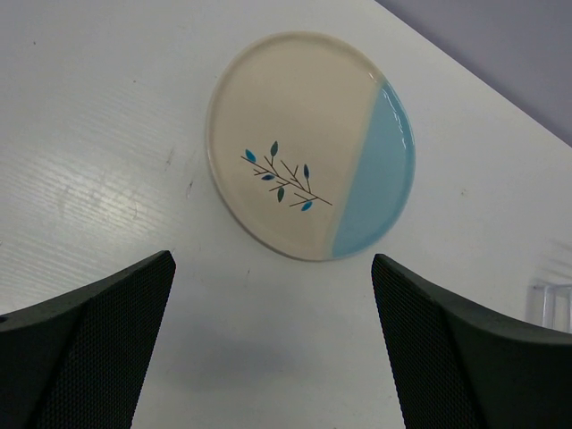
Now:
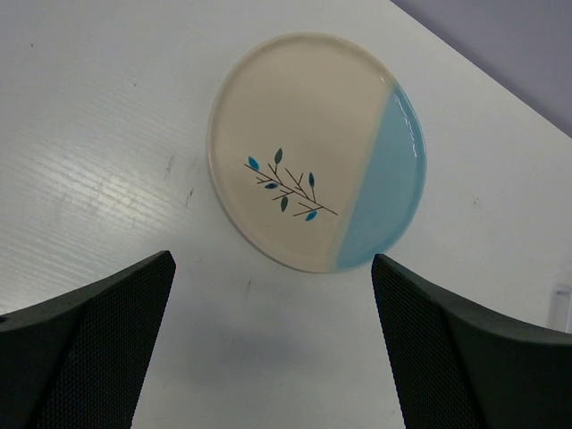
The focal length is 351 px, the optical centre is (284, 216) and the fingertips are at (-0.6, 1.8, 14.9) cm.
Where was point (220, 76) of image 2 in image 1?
[217, 72]
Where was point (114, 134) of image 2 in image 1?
[115, 128]
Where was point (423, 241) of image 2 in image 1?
[413, 232]
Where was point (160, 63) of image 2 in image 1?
[158, 60]
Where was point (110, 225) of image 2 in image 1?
[112, 216]
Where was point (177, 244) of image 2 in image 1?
[178, 235]
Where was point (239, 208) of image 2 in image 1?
[238, 199]
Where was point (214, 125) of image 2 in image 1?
[212, 119]
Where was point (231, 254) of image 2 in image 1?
[231, 244]
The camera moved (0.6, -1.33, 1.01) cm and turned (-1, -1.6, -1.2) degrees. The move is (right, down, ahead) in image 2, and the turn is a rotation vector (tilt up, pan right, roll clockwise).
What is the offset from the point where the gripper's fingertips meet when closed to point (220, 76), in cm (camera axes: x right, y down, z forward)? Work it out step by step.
In image 1: (217, 72)
Lens distortion: small, but the shift is too small to rely on once the turn is undone
Estimated depth ≈ 28.5 cm
Right of the camera ≈ -5.3 cm
Down from the camera ≈ -11.5 cm
Offset = (right, down, depth) - fingertips = (-5.3, -11.5, 28.5) - (-0.6, 1.8, 14.9) = (-4.7, -13.3, 13.6) cm
Would the fingertips close on that exact spot? no
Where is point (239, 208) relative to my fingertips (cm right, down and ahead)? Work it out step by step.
In image 1: (238, 199)
Lens distortion: small
Corrected for the turn = (238, 199) rotated by (1, 1.6, 1.2) degrees = (248, 192)
Disparity in y = 192 - 208 = -16 px
Pixels from centre = 192 - 216 = -24 px
Depth = (focal length · move down - pixels from centre · move ahead) / disparity = (351 · (-1.33) - (-24) · 1.01) / (-16) = (-466.83 - (-24.24)) / (-16) = -442.59 / (-16) = 27.7 cm
Right of the camera = (x - centre x) · depth / focal length = (239 - 284) · 27.7 / 351 = -3.6 cm
Down from the camera = (y - centre y) · depth / focal length = (208 - 216) · 27.7 / 351 = -0.6 cm
Offset = (right, down, depth) - fingertips = (-3.6, -0.6, 27.7) - (-0.6, 1.8, 14.9) = (-3.0, -2.4, 12.8) cm
Would the fingertips close on that exact spot? no
